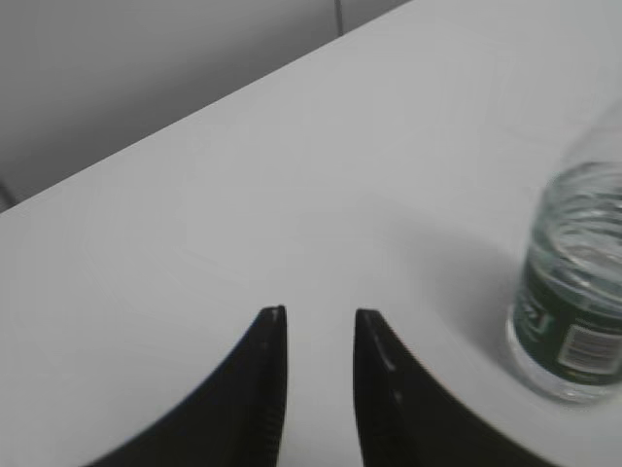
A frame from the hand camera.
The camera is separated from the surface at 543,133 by 33 centimetres.
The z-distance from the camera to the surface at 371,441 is 9 centimetres.
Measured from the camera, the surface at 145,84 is 44 centimetres away.
